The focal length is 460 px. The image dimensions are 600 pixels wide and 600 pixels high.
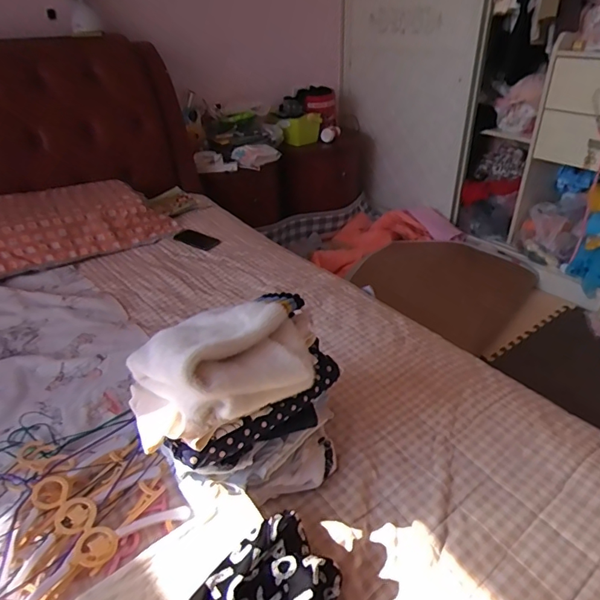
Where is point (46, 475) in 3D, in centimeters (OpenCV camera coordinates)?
(-40.6, 28.1, 73.7)

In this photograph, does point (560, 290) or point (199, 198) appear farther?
point (560, 290)

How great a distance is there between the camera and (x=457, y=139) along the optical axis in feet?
7.243

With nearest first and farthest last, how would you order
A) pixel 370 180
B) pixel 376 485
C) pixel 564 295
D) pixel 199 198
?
pixel 376 485, pixel 199 198, pixel 564 295, pixel 370 180

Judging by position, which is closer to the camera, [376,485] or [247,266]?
[376,485]

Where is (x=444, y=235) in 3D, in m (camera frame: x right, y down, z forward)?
(0.782, -0.351, 2.489)

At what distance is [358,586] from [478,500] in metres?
0.234

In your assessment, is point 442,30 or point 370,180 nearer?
point 442,30

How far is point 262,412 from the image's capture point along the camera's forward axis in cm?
63.6

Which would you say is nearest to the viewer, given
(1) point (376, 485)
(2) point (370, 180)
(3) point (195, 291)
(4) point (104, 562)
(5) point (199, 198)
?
(4) point (104, 562)

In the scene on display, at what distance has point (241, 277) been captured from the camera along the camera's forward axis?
133.9cm

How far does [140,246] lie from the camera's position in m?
1.514

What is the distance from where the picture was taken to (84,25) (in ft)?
5.221

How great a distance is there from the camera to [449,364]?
1.012m

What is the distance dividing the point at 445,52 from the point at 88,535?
2.245 m

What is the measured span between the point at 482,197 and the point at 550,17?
759mm

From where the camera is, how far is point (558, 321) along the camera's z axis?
6.310 ft

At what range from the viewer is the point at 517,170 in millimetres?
2179

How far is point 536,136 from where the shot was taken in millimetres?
2010

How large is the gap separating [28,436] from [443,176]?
2.148 meters

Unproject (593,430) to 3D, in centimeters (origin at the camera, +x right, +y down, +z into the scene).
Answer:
(56.9, 25.3, 89.1)

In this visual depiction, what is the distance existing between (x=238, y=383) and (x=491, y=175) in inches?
84.60

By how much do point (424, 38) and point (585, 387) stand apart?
1.659 m
